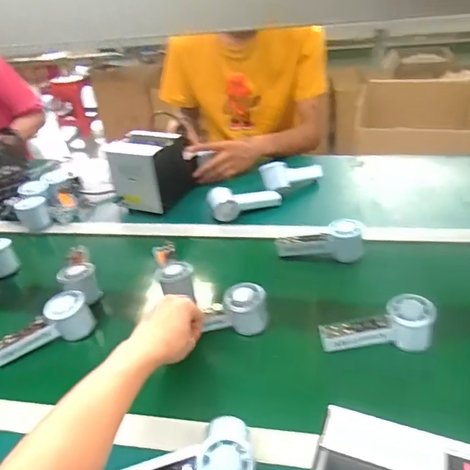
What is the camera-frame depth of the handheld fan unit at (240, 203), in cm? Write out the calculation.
Edges: (206, 198), (280, 204)
True size across the line of sight ≈ 16.3 cm
Size in pixels = sqrt((280 - 206)^2 + (204 - 198)^2) = 74 px
Focal length ≈ 430 px
Depth = focal length * true size / size in pixels = 430 * 16.3 / 74 = 94.7 cm
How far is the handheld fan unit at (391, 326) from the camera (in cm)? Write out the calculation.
Edges: (318, 326), (434, 325)
True size across the line of sight ≈ 16.4 cm
Size in pixels = sqrt((434 - 318)^2 + (326 - 325)^2) = 116 px
Depth = focal length * true size / size in pixels = 430 * 16.4 / 116 = 60.8 cm
